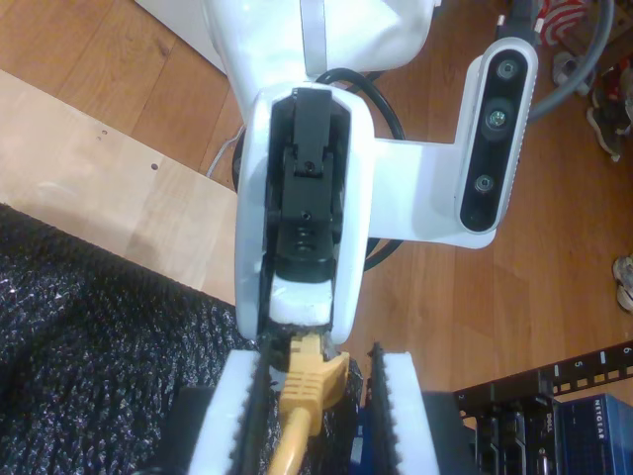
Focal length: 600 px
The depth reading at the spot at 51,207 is 0.62 m.
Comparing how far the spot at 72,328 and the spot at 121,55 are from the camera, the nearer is the spot at 72,328.
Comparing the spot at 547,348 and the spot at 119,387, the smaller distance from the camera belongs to the spot at 119,387.
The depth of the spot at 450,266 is 2.42 m.
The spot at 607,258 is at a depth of 3.28 m.
